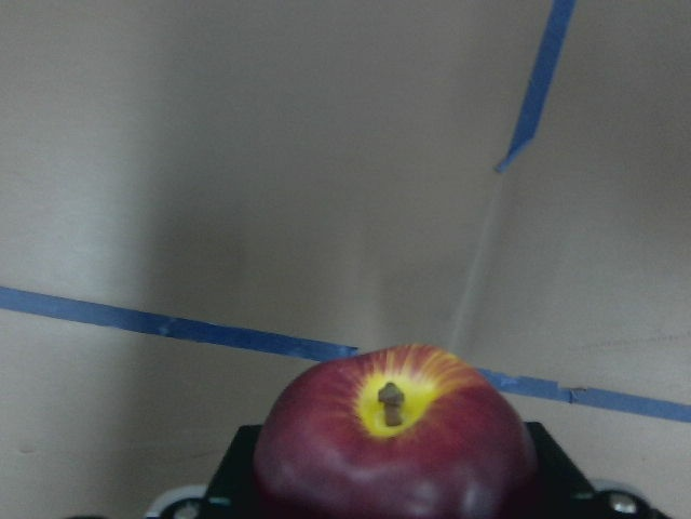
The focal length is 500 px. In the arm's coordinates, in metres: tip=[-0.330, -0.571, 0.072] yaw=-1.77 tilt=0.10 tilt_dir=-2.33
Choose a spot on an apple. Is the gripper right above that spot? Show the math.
Apple: at (392, 433)
Where the gripper would land: (387, 441)
Gap right in the picture ≈ -0.002 m
Gap up in the picture ≈ 0.014 m
Picture right, in the arm's axes = (cos(yaw), sin(yaw)) = (cos(-1.77), sin(-1.77)) = (-0.198, -0.980)
Picture up, in the arm's axes = (-sin(yaw), cos(yaw)) = (0.980, -0.198)
Move = gap right · picture right + gap up · picture up = -0.002 · (-0.198, -0.980) + 0.014 · (0.980, -0.198) = (0.014, -0.001) m
New position = tip + move = (-0.330, -0.571) + (0.014, -0.001) = (-0.316, -0.572) m
Length of the move = √(0.014² + (-0.001)²) = 0.014 m
Lined up (within 0.02 m)? 0.014 < 0.02, so yes
